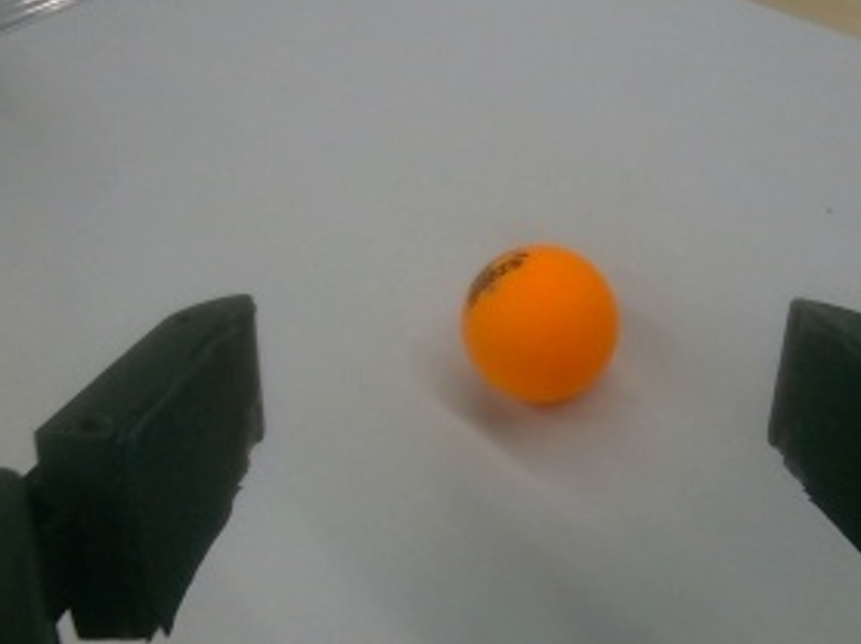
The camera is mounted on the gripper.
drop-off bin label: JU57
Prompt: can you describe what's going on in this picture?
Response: an orange ball with some dark printing on it is resting on a plain, pale surface. two dark gripper fingers reach in from the left and right, one on each side of it. bits of other things just peek in at the top corners.

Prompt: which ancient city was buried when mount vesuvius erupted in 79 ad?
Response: pompeii

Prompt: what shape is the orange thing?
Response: round, like a sphere

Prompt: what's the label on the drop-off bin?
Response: JU57

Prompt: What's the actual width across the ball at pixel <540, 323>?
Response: 3.8 cm, roughly.

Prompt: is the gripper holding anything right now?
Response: no, it's open and empty

